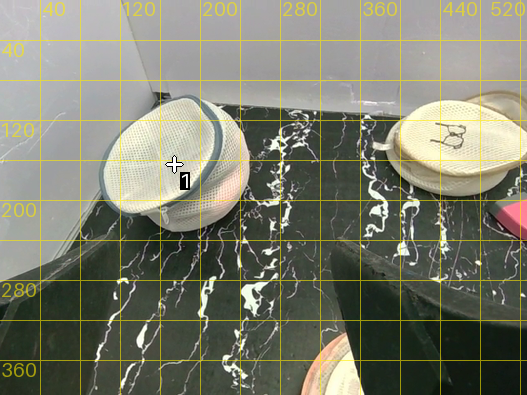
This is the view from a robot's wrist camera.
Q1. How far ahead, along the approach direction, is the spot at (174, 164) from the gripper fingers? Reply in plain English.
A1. About 21.5 centimeters.

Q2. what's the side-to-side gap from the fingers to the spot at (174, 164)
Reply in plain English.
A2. 6.2 centimeters to the left to line up with the spot at (174, 164).

